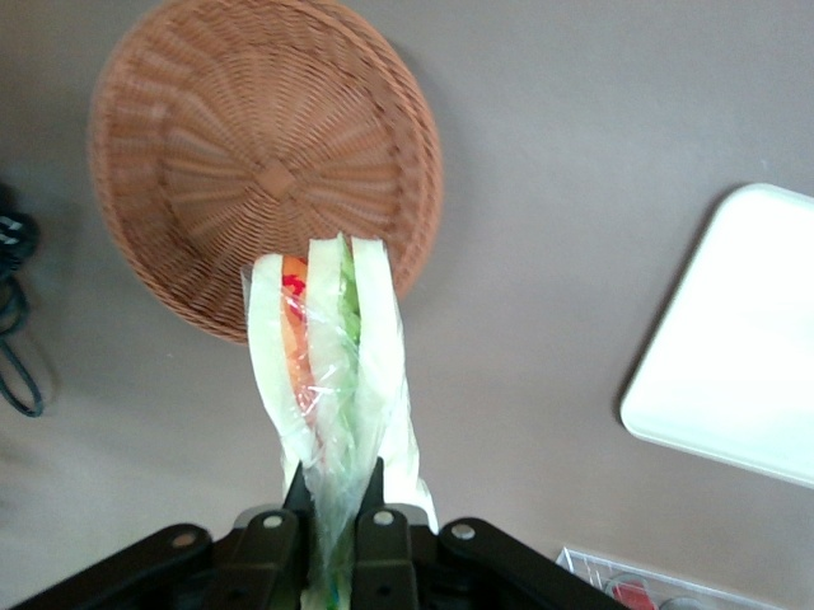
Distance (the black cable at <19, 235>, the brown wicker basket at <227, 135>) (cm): 22.8
